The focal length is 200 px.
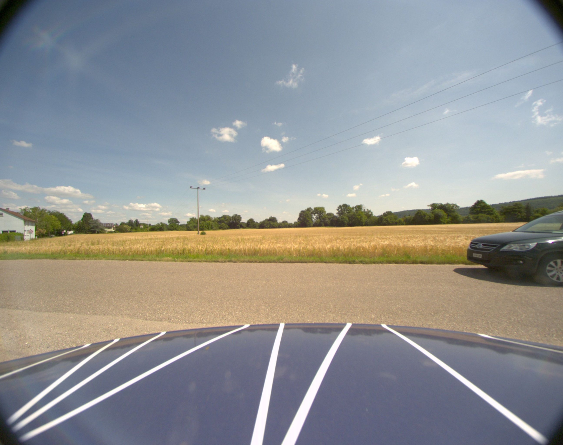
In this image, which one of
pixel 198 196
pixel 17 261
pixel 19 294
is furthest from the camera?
pixel 198 196

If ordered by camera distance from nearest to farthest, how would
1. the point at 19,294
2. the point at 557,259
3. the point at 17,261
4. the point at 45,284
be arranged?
the point at 557,259, the point at 19,294, the point at 45,284, the point at 17,261

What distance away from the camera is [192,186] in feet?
167

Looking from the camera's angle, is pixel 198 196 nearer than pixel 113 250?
No

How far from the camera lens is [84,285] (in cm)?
574

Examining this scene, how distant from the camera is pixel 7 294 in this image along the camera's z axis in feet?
17.1

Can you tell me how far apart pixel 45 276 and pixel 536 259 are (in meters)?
14.3

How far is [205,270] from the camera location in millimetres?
7339

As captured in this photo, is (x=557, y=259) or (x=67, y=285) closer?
(x=557, y=259)

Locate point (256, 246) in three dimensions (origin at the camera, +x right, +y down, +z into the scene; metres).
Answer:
(-1.45, 1.19, 11.07)

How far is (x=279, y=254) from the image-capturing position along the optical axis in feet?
30.9

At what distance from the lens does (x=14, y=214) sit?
208 ft

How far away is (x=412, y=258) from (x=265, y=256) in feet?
20.9

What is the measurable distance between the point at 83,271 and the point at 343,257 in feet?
34.3

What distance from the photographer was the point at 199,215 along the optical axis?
169ft

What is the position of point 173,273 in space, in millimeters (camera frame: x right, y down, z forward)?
(-3834, 1707, 6939)

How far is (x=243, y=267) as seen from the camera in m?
7.64

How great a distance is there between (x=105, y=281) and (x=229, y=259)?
4.14m

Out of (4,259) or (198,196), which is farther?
(198,196)

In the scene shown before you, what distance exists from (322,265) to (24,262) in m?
15.4

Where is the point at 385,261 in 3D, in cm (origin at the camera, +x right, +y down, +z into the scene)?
(401, 142, 769)

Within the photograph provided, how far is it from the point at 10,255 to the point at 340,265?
21.5 m

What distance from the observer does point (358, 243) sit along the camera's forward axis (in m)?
10.8
